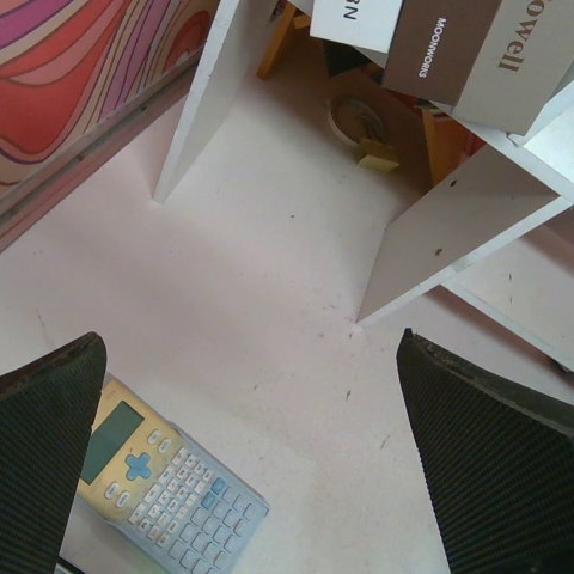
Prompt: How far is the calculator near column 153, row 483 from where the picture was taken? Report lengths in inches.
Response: 13.5

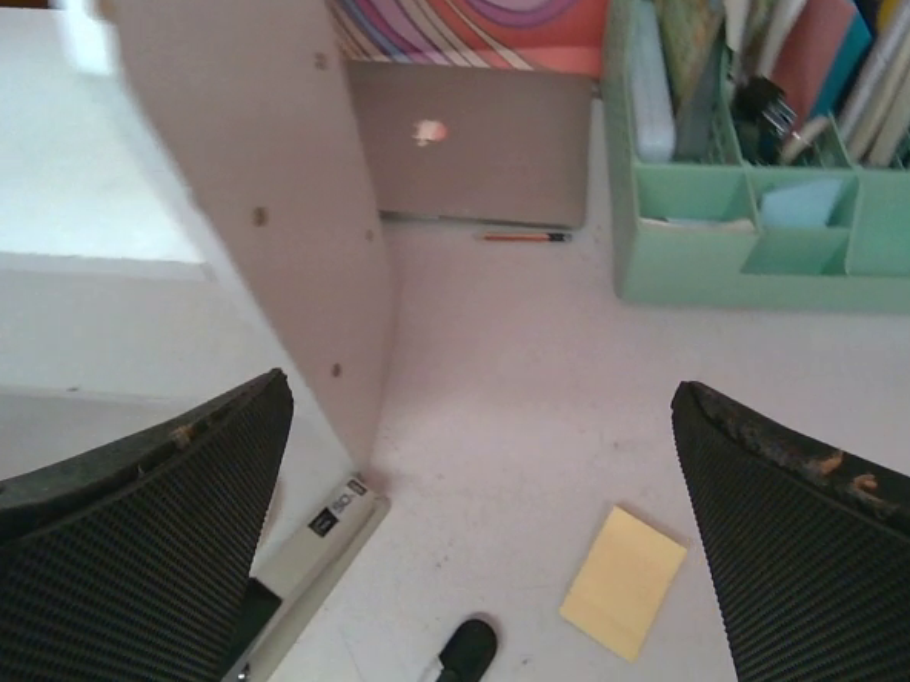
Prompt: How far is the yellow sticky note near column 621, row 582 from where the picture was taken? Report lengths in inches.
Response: 14.8

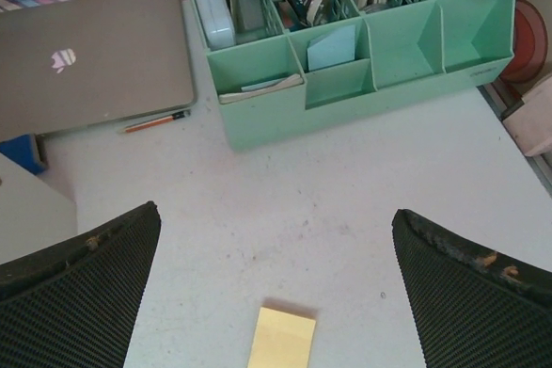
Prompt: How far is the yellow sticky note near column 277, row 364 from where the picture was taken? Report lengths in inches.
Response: 12.7

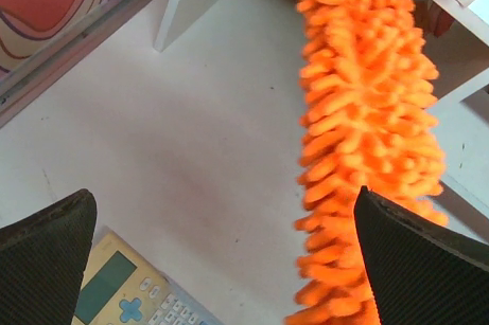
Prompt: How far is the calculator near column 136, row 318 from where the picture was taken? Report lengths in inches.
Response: 13.3

